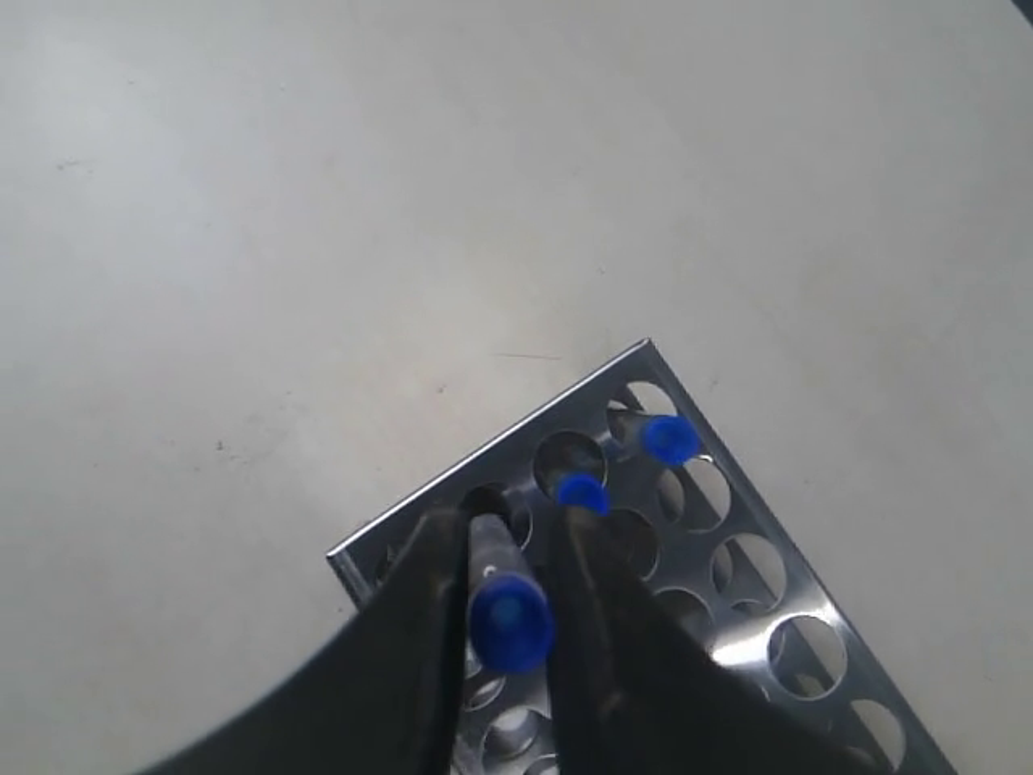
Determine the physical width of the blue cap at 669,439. Looks like 11 millimeters.
